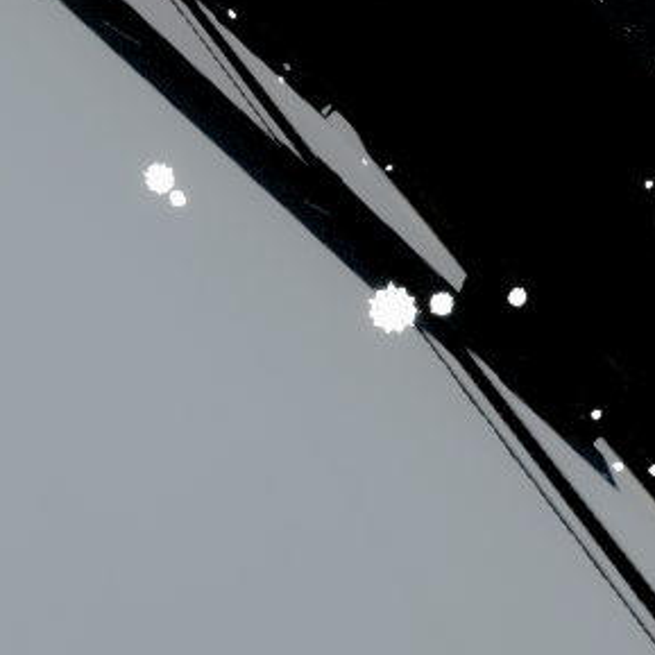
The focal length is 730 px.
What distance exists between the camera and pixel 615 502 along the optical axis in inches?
401

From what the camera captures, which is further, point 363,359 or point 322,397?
point 363,359

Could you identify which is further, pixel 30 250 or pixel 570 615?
pixel 570 615

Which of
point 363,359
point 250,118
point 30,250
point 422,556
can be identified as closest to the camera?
point 30,250

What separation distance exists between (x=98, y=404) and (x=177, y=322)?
1517 mm

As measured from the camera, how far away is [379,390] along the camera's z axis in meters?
7.59

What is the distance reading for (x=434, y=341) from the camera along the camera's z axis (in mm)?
10258

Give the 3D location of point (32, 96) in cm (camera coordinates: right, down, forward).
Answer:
(-271, -206, 672)

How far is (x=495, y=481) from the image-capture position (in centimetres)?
811

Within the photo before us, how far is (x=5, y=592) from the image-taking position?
2.79 metres

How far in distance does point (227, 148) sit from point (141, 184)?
3.25 meters

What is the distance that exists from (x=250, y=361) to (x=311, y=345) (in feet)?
4.18

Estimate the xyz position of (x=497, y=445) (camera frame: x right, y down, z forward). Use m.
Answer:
(2.08, 1.52, 9.13)

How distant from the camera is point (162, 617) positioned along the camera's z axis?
3.28m

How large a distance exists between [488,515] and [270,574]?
370 cm

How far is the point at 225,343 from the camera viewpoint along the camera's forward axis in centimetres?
585

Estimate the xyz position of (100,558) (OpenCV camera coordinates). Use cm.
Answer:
(-109, 111, 327)

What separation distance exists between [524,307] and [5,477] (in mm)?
8162

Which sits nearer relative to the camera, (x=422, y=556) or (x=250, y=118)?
(x=422, y=556)

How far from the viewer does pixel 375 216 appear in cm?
1246

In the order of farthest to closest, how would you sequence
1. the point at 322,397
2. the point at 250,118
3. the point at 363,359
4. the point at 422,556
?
the point at 250,118 > the point at 363,359 > the point at 322,397 > the point at 422,556

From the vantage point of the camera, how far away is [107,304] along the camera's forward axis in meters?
5.00

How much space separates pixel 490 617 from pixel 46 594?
154 inches
